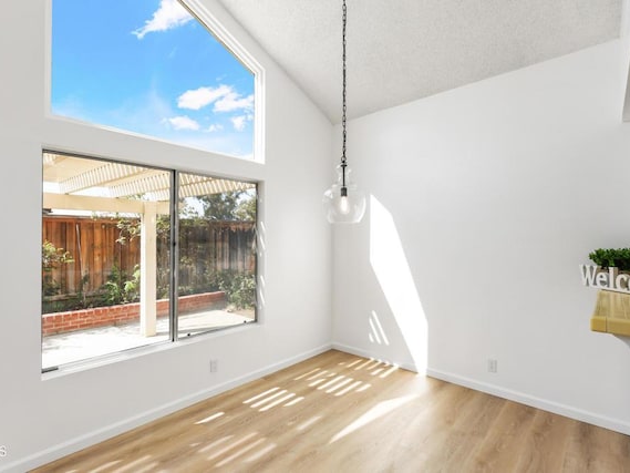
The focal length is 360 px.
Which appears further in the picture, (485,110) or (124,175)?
(485,110)

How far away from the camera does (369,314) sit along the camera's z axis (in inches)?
170

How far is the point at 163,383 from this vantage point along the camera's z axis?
298 cm

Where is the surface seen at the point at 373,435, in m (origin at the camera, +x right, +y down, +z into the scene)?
(0.44, 1.50, 2.70)

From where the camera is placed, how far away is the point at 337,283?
4654 millimetres

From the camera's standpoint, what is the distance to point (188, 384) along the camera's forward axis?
316 cm

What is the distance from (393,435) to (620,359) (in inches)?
72.2

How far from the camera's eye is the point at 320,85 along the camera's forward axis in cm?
407

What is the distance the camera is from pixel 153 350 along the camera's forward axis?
295 centimetres

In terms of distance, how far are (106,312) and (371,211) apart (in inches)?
113

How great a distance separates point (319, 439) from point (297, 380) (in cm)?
107

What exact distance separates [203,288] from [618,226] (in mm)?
3499

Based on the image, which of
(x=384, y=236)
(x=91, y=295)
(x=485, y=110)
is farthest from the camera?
(x=384, y=236)

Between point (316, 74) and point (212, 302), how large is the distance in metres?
2.67

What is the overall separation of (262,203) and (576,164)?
2.84 metres

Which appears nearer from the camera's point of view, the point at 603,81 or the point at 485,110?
the point at 603,81

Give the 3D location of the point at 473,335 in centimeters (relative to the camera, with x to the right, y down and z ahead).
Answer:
(154, 96, 348)

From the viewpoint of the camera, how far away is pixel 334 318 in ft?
15.4

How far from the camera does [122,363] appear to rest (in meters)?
2.72

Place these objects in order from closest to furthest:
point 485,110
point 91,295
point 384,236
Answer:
point 91,295
point 485,110
point 384,236

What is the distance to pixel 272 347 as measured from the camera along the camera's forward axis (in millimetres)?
3945

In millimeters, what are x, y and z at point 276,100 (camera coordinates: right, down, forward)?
(-428, -1499, 3937)
